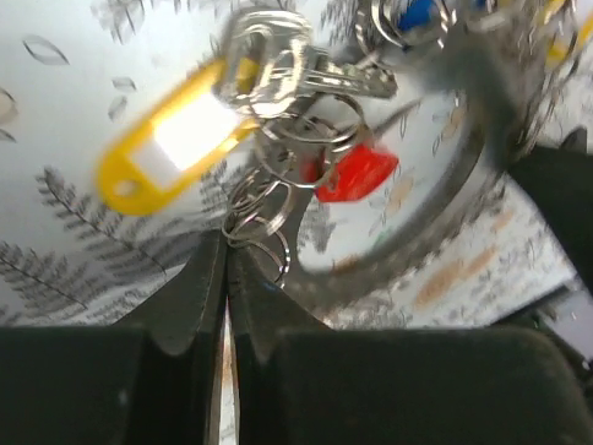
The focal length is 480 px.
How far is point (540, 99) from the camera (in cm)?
21.1
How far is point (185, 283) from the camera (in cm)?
10.1
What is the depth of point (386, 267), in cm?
23.6
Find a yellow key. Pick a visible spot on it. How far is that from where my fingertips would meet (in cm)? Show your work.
Where the fingertips would meet: pixel (226, 245), depth ≈ 14.9 cm
Yellow key: pixel (192, 130), depth ≈ 11.9 cm
Ahead = object depth - fingertip depth = 11.9 - 14.9 = -3.0 cm
Right of the fingertips ≈ -0.8 cm
Down from the fingertips ≈ -3.2 cm
Distance = sqrt(ahead^2 + right^2 + down^2) = sqrt((-3.0)^2 + (-0.8)^2 + (-3.2)^2) = 4.5 cm
